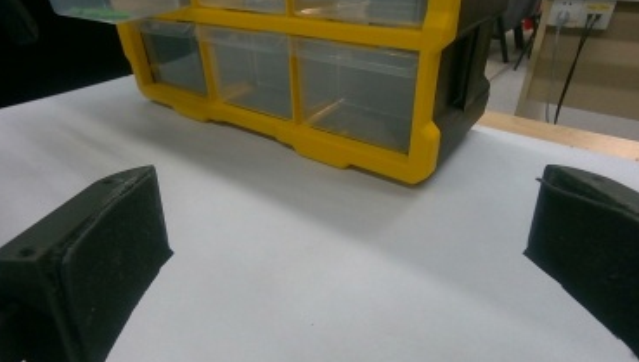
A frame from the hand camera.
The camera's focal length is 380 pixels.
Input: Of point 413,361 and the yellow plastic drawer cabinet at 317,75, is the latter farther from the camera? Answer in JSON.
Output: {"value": true}
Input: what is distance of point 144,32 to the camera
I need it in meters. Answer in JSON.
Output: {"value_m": 0.425}
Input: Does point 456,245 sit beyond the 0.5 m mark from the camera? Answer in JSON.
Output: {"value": false}
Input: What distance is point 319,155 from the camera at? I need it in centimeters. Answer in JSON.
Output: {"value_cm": 34.1}
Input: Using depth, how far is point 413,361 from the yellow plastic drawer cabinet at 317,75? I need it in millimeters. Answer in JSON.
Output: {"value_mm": 230}
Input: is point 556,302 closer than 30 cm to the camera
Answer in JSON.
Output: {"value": true}
